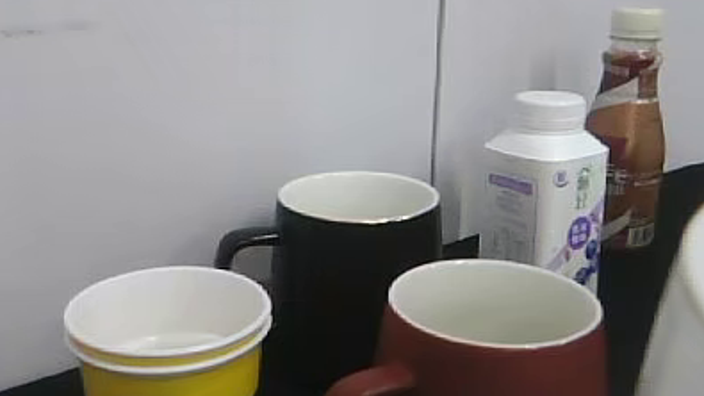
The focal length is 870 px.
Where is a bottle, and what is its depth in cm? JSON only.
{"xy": [544, 166], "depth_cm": 48.4}
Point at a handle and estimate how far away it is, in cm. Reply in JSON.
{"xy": [243, 238], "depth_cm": 43.5}
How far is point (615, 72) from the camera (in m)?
0.585
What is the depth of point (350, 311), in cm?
41.9
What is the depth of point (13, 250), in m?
0.409
